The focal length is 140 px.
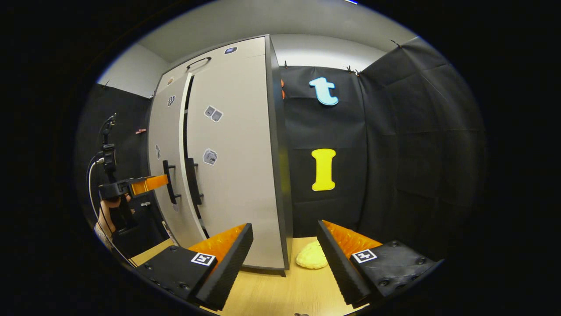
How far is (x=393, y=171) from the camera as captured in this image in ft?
2.275

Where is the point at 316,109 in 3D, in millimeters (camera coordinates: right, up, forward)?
(247, 415, 890)

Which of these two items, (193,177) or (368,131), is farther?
(368,131)

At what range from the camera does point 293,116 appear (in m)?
0.901

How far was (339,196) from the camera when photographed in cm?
92.9

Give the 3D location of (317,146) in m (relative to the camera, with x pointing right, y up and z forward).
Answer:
(0.243, 0.116, 0.910)

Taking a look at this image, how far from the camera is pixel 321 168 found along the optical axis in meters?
0.920

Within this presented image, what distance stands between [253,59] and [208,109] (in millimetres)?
210

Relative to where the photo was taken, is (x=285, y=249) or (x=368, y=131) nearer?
(x=285, y=249)

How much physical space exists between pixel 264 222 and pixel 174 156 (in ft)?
1.036

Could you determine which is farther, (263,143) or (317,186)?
(317,186)

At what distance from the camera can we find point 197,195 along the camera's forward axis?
0.314 metres

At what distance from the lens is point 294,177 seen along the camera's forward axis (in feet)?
3.056

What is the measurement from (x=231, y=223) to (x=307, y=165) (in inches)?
26.76

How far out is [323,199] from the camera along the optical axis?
0.938m

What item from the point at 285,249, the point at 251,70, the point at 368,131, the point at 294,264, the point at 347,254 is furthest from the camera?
the point at 368,131

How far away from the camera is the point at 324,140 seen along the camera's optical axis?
0.904 m

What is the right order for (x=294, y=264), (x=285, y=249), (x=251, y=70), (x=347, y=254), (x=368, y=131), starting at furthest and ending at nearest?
1. (x=368, y=131)
2. (x=294, y=264)
3. (x=285, y=249)
4. (x=251, y=70)
5. (x=347, y=254)

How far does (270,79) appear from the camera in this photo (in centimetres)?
29.5

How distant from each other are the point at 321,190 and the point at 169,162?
90.0cm

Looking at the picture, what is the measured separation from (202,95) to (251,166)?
274 millimetres

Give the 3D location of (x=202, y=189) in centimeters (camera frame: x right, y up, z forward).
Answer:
(-21.8, -8.9, 33.7)

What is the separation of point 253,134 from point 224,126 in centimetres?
8.0
